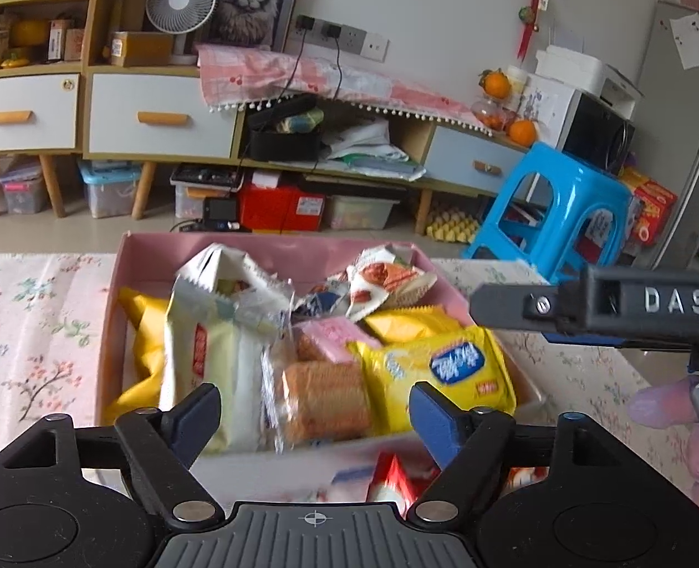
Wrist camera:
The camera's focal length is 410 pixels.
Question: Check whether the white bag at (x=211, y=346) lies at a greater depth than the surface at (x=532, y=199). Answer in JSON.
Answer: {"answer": false}

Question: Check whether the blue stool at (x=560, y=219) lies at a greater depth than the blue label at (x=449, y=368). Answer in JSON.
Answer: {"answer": true}

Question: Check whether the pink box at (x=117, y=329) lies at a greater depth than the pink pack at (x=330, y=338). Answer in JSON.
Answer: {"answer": false}

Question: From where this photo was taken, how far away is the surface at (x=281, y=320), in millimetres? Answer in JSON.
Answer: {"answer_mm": 247}

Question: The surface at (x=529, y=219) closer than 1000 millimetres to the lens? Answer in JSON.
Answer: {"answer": false}

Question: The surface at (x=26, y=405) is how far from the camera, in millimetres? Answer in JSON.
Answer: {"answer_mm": 177}

